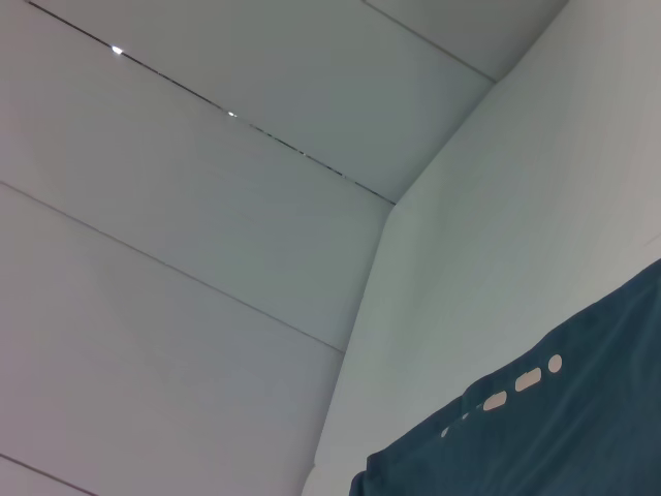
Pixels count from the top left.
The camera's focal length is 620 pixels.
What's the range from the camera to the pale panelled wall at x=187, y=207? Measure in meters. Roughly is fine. 1.19 meters
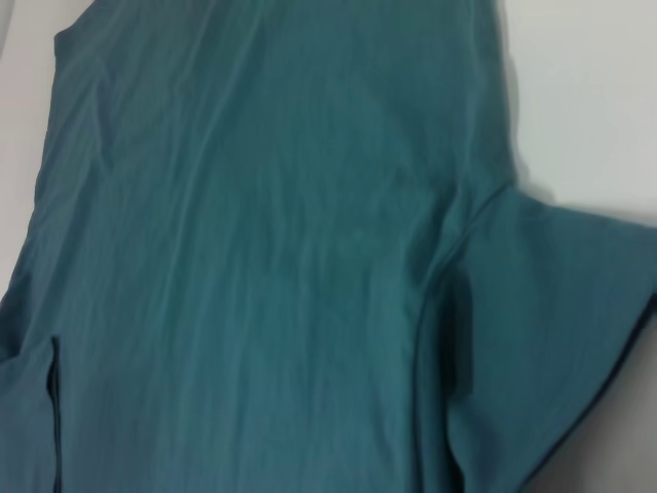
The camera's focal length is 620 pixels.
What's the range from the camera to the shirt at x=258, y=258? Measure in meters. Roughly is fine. 0.36 meters
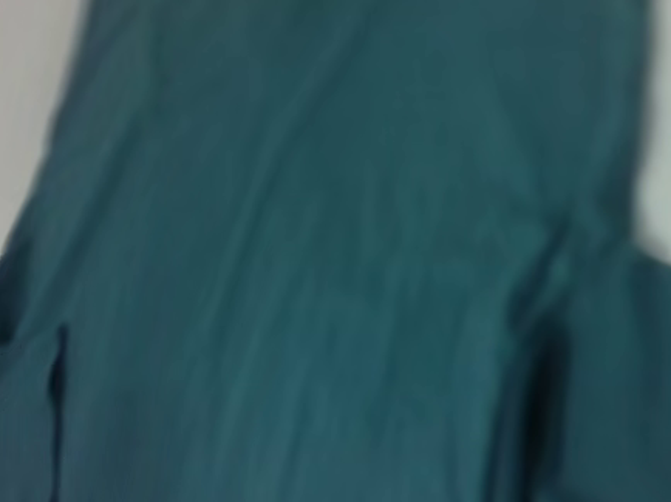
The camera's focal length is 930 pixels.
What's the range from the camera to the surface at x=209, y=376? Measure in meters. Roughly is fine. 0.50 meters
